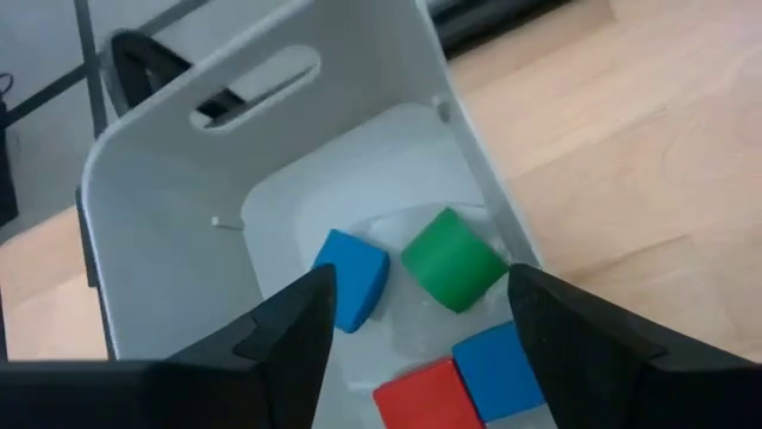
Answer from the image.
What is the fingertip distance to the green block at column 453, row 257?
1.8in.
